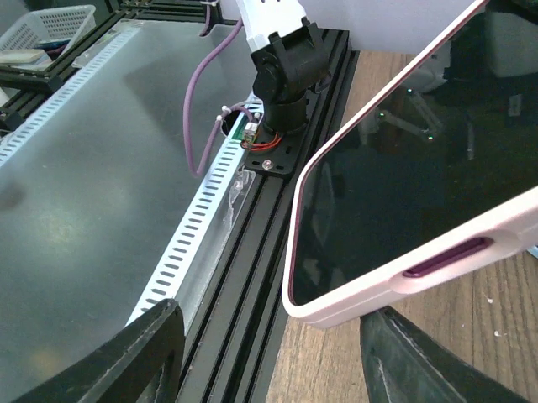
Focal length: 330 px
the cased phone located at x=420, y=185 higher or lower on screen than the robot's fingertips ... higher
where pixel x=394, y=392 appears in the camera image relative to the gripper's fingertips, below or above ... below
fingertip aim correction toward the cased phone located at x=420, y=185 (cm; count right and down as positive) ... (3.7, -4.0)
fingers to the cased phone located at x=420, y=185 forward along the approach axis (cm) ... 0.5
